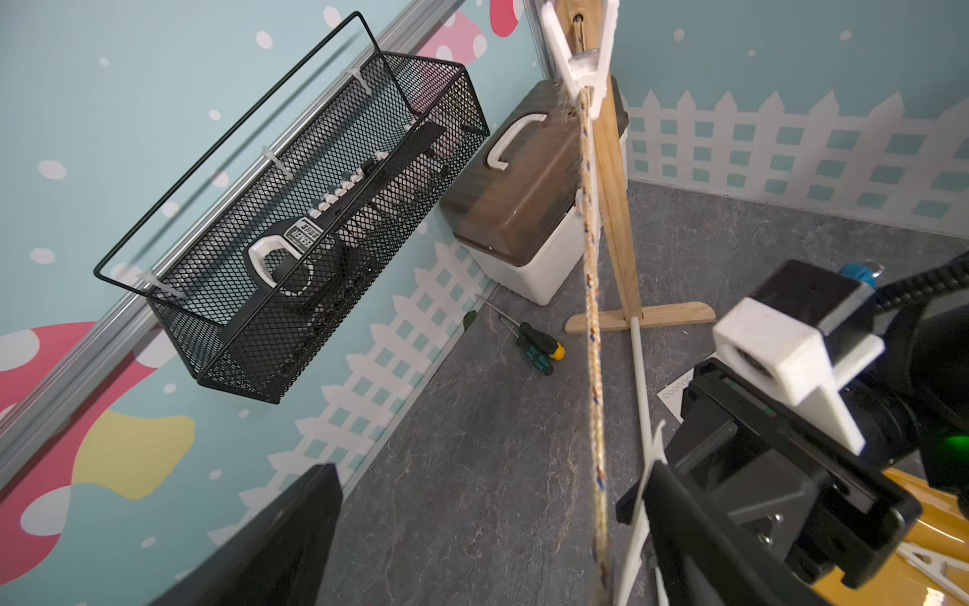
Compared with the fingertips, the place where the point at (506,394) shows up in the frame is higher.
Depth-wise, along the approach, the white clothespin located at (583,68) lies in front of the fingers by 13 cm.
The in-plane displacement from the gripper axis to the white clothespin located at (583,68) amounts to 5 cm to the right and 11 cm up.
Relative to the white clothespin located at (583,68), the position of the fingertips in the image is lower.
